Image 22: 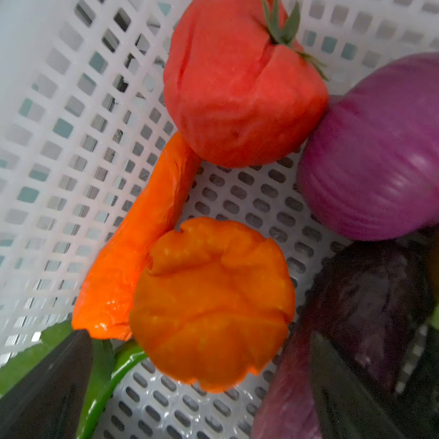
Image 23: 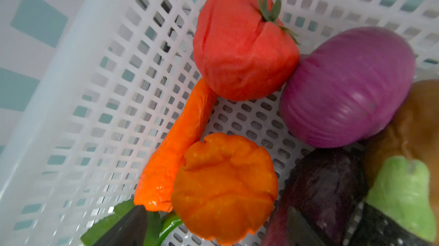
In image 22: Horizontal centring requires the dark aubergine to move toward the left.
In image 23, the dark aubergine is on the right.
